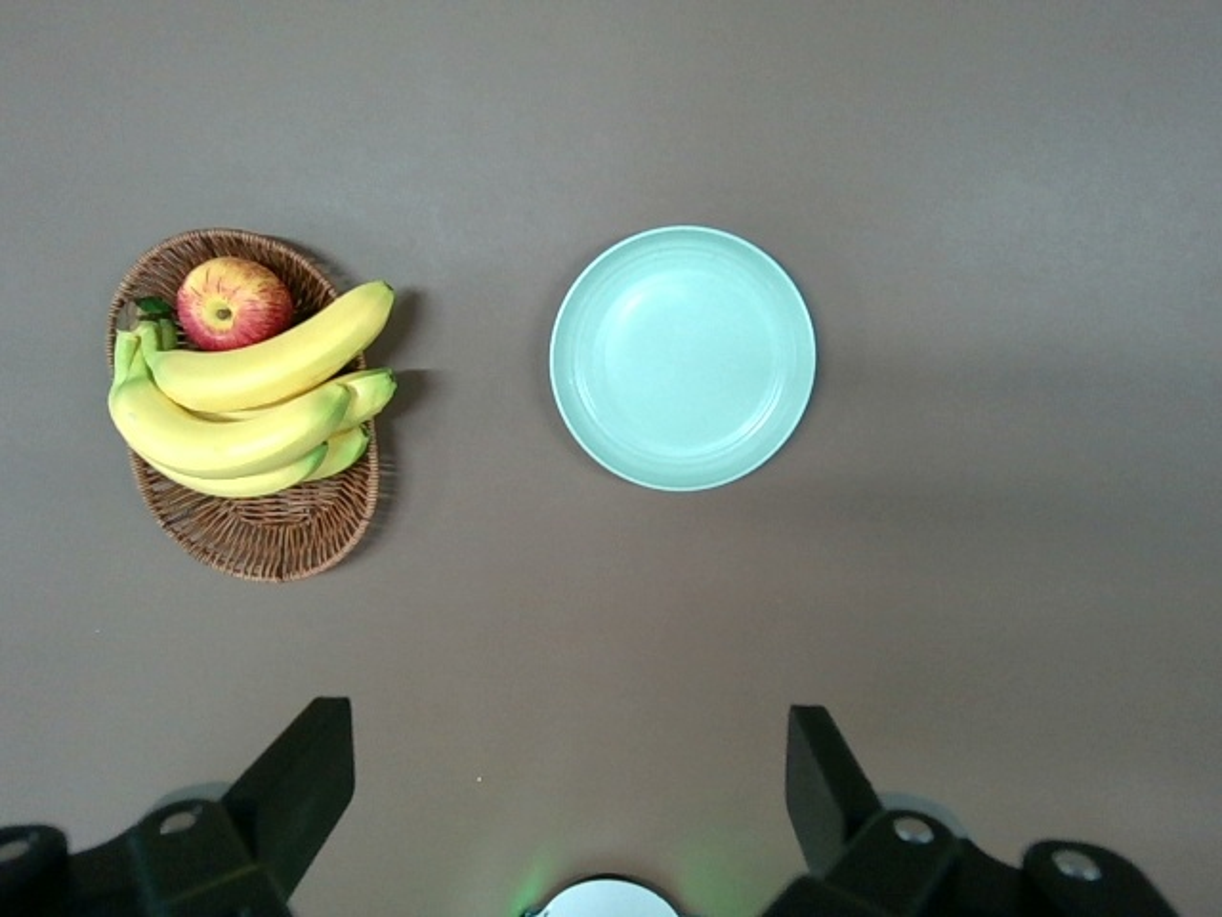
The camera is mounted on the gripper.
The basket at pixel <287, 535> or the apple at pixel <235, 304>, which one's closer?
In this photo, of the apple at pixel <235, 304> and the basket at pixel <287, 535>, the one closer to the camera is the apple.
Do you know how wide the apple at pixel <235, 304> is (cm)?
The apple at pixel <235, 304> measures 7.6 centimeters across.
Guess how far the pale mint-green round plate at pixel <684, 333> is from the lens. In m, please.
The pale mint-green round plate at pixel <684, 333> appears at a camera distance of 0.571 meters.
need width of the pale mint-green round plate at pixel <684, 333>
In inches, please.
The real-world width of the pale mint-green round plate at pixel <684, 333> is close to 7.8 inches.
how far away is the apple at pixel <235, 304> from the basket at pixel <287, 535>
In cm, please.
The distance separating the basket at pixel <287, 535> and the apple at pixel <235, 304> is roughly 20.1 centimeters.
